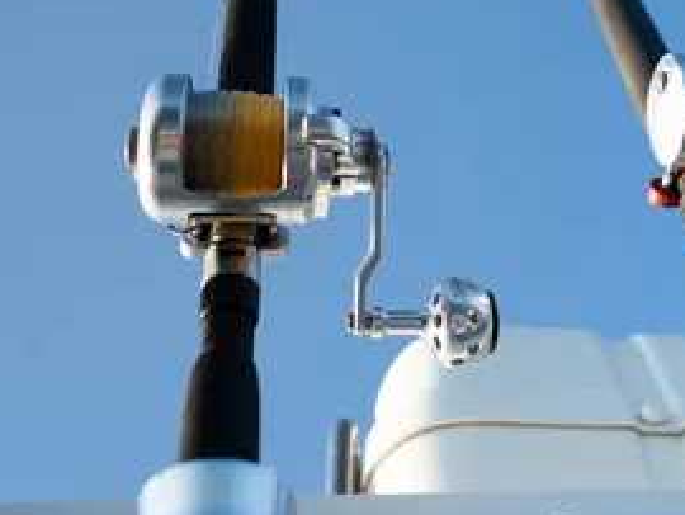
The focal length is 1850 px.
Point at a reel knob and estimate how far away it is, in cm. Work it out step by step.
Position in the image: (440, 323)
Opposite edges: (346, 320), (498, 323)
Size in pixels = sqrt((498 - 346)**2 + (323 - 320)**2) = 152 px
Actual size ~ 7.0 cm
Distance = focal length * actual size / size in pixels = 1850 * 7.0 / 152 = 85.2 cm
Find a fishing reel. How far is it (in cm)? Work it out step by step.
Position in the image: (282, 191)
Opposite edges: (145, 102), (495, 333)
Size in pixels = sqrt((495 - 145)**2 + (333 - 102)**2) = 419 px
Actual size ~ 18.4 cm
Distance = focal length * actual size / size in pixels = 1850 * 18.4 / 419 = 81.2 cm
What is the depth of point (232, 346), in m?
0.798
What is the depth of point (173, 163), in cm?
79.4
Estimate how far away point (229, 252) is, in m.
0.831
